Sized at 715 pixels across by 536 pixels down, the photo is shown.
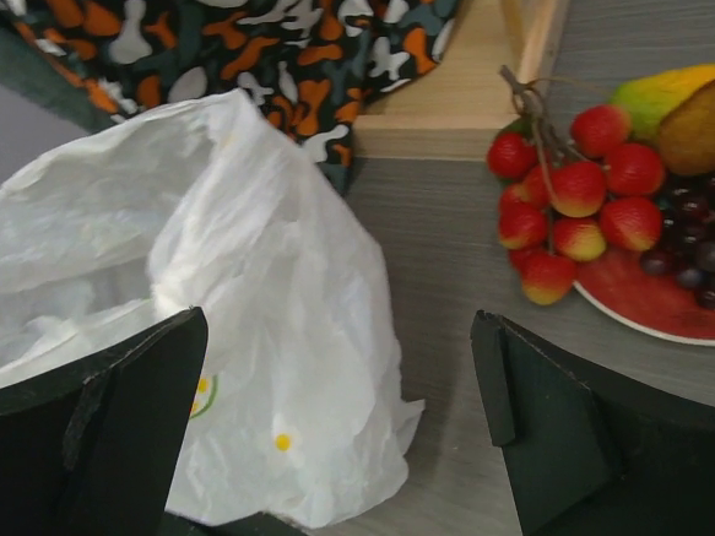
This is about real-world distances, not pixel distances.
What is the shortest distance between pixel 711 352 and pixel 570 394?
1.040 ft

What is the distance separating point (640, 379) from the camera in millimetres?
343

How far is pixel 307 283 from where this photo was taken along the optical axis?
0.846ft

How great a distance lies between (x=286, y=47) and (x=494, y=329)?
1.380 ft

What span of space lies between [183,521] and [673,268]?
462mm

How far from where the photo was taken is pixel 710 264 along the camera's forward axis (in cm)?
29.4

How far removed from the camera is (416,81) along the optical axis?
0.533m

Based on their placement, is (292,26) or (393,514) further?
(292,26)

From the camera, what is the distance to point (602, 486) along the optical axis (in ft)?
0.259

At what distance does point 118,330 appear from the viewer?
30.6cm

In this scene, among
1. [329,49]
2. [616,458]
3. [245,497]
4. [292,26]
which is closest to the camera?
[616,458]

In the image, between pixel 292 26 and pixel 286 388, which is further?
pixel 292 26

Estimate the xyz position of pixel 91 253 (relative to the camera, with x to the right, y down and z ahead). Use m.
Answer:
(-0.207, -0.011, 0.367)

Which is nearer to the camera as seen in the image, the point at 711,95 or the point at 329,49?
the point at 711,95

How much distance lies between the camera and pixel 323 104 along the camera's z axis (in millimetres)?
504

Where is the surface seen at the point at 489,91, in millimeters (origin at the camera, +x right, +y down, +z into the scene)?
(134, -179, 489)

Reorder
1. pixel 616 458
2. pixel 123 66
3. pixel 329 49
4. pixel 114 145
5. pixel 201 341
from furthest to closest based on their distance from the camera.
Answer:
pixel 329 49
pixel 123 66
pixel 114 145
pixel 201 341
pixel 616 458

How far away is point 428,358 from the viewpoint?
41.2 centimetres

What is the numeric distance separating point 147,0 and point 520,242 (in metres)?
0.330

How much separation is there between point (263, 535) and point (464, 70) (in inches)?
19.49

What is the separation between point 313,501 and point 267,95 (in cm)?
38.2

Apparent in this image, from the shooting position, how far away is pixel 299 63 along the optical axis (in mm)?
501

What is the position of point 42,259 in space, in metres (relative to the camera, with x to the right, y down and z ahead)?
(-0.236, -0.006, 0.352)
